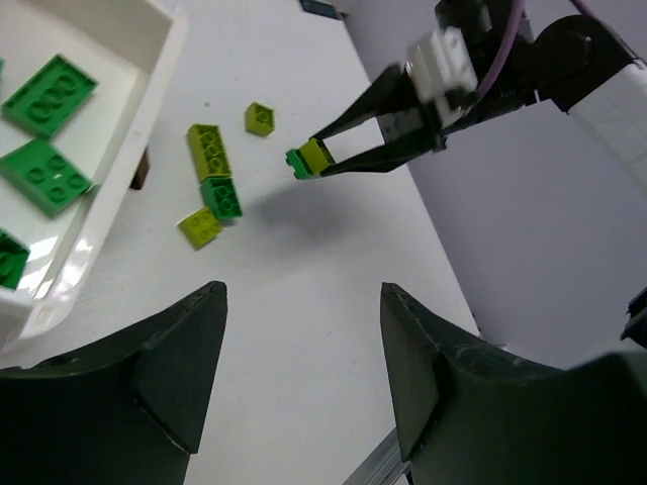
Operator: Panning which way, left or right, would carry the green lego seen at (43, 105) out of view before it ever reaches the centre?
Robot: right
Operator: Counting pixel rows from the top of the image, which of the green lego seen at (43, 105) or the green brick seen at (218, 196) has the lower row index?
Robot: the green lego
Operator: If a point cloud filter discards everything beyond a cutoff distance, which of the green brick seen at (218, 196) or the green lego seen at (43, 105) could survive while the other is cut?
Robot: the green lego
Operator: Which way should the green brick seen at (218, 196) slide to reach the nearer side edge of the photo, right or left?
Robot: left
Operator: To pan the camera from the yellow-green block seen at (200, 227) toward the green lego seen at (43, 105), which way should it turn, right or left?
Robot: left
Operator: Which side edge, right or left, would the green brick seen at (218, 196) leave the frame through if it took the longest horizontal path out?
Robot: right
